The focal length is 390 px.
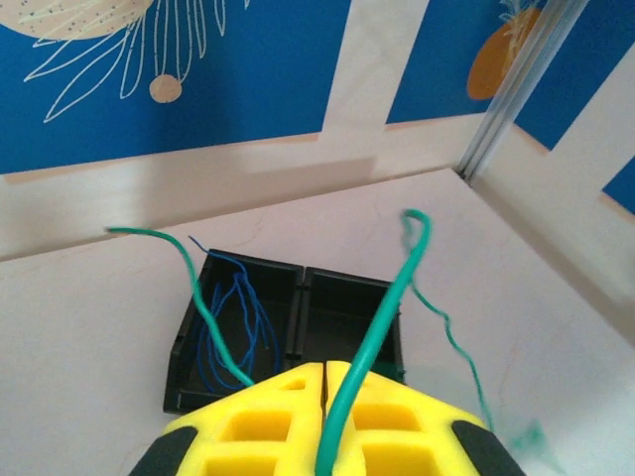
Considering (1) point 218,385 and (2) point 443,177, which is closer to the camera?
(1) point 218,385

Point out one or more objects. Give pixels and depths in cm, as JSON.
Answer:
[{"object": "black tray", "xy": [253, 266], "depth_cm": 48.0}]

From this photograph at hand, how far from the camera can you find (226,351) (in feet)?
1.532

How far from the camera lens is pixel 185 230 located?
592 millimetres

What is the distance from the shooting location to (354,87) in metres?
0.578

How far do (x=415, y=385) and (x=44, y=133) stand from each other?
0.524 meters

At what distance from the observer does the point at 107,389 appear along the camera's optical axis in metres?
0.422

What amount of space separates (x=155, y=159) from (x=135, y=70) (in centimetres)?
12.0

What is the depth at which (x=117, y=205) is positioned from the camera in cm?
53.4

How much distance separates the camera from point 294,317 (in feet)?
1.434

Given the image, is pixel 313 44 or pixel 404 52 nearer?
pixel 313 44

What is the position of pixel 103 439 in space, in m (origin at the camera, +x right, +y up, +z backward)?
(-0.217, -0.205, -0.390)

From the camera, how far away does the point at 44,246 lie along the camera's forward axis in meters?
0.522

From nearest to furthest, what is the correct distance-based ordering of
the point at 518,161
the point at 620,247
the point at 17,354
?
the point at 17,354 < the point at 620,247 < the point at 518,161

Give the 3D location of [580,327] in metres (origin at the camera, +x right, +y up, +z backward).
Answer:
(0.416, -0.143, -0.611)

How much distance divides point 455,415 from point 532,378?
56.3cm

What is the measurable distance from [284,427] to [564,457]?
1.795 feet

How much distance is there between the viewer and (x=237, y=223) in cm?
62.1
